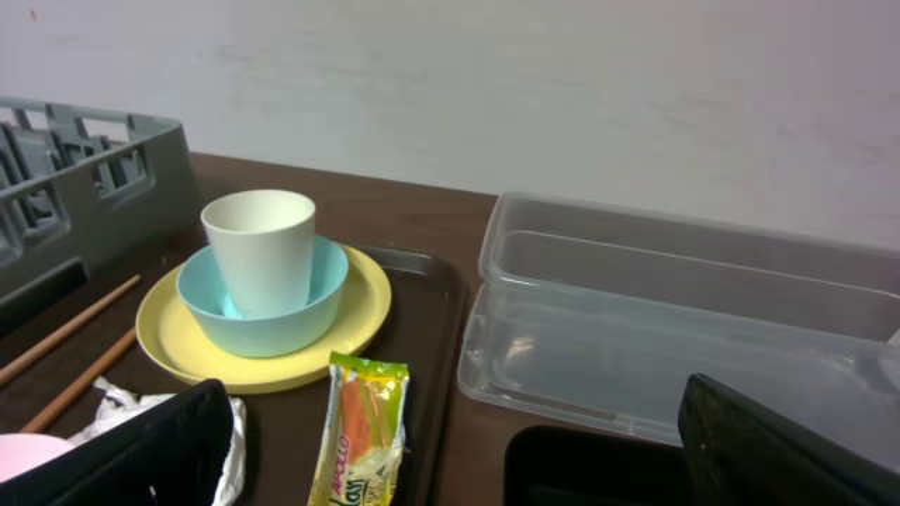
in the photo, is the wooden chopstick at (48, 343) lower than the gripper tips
No.
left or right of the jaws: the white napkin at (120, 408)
Left.
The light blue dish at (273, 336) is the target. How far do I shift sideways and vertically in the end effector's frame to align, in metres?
Left 0.115 m, then down 0.105 m.
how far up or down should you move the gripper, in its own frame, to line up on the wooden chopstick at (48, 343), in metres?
Down 0.118 m.
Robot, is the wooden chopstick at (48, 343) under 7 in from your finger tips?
No.
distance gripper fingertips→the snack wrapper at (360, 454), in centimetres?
About 17.8 cm.
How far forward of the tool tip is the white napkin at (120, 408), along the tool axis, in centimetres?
About 12.6 cm.
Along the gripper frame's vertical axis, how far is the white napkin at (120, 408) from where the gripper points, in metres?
Down 0.119 m.
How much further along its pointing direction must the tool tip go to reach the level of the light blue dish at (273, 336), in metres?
About 0.178 m.
